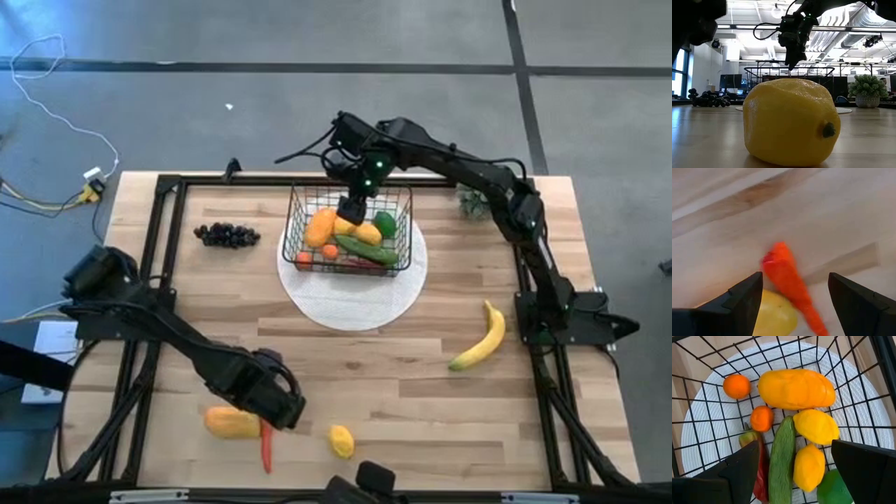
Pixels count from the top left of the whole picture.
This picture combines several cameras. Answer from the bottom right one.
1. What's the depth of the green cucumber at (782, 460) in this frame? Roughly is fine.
~23cm
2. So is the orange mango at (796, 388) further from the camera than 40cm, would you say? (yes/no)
no
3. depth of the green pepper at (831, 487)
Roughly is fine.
~21cm
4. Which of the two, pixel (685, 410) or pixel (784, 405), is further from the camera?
pixel (685, 410)
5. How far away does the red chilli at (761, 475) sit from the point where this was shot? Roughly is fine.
~24cm
